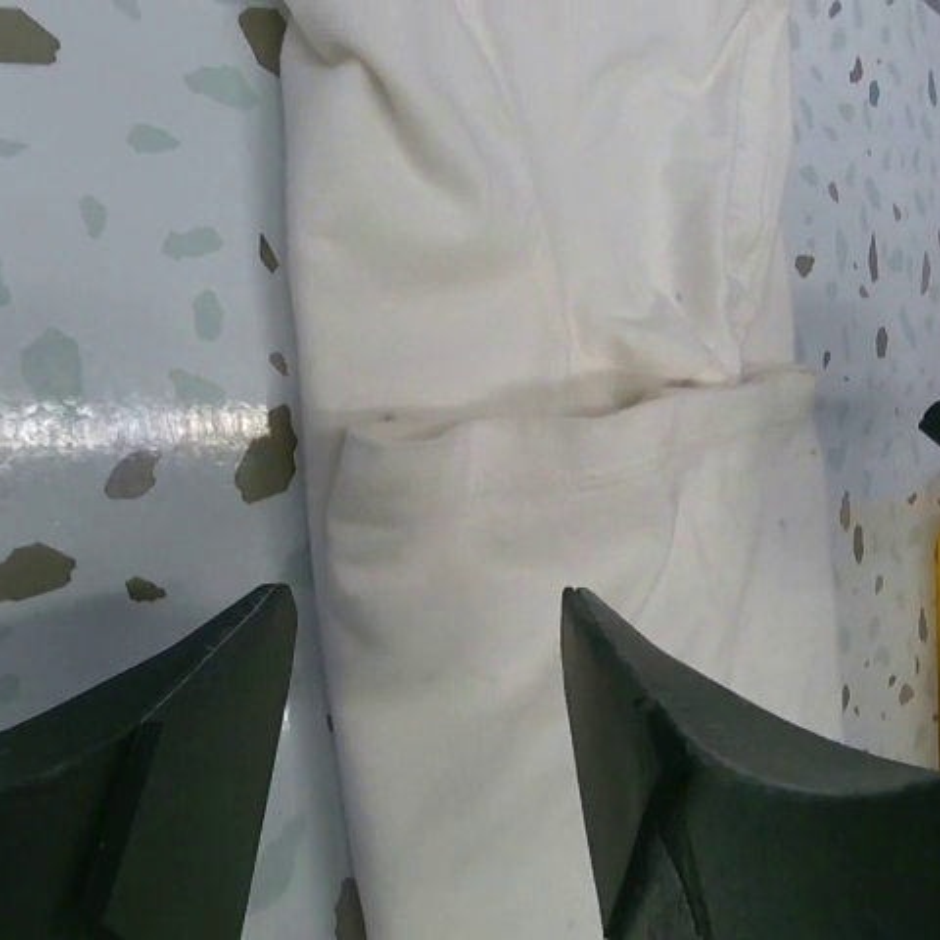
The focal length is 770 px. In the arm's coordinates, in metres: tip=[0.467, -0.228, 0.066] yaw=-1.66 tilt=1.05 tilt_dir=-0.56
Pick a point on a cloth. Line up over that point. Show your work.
Cloth: pixel (557, 396)
Spot straight below the gripper: (304, 582)
Offset right in the picture ≈ 0.091 m
Offset up in the picture ≈ 0.055 m
Picture right, in the arm's axes = (cos(yaw), sin(yaw)) = (cos(-1.66), sin(-1.66)) = (-0.089, -0.996)
Picture up, in the arm's axes = (-sin(yaw), cos(yaw)) = (0.996, -0.089)
Move = offset right * picture right + offset up * picture up = 0.091 * (-0.089, -0.996) + 0.055 * (0.996, -0.089) = (0.047, -0.096) m
Target = tip + move = (0.467, -0.228) + (0.047, -0.096) = (0.514, -0.324) m
Distance to move = sqrt(0.047^2 + (-0.096)^2) = 0.107 m
Lined up already (within 0.02 m)? 0.107 >= 0.02, so no
